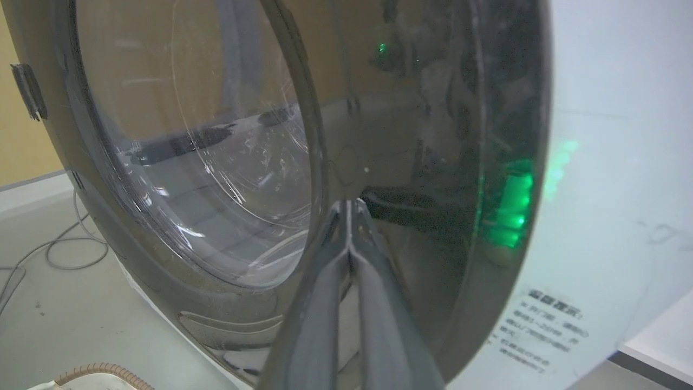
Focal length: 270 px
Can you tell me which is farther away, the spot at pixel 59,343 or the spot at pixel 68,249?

spot at pixel 68,249

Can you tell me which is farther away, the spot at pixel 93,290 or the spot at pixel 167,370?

spot at pixel 93,290

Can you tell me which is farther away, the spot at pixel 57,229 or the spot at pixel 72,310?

spot at pixel 57,229

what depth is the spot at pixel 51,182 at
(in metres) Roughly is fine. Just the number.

0.78

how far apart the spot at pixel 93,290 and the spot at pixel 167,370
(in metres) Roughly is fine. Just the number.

0.29

